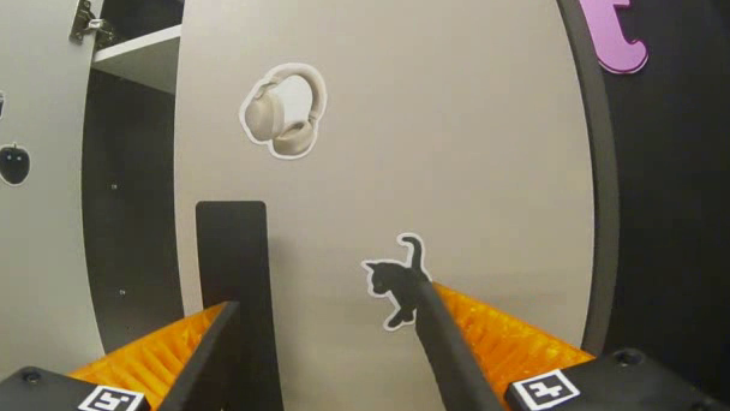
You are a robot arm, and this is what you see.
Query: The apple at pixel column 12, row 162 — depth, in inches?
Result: Estimated at 9.7 in.
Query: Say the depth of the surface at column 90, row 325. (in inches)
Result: I'd say 13.8 in.
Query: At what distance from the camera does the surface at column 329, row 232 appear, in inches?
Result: Depth: 8.9 in.
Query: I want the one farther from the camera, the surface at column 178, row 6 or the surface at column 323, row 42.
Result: The surface at column 178, row 6 sits farther back.
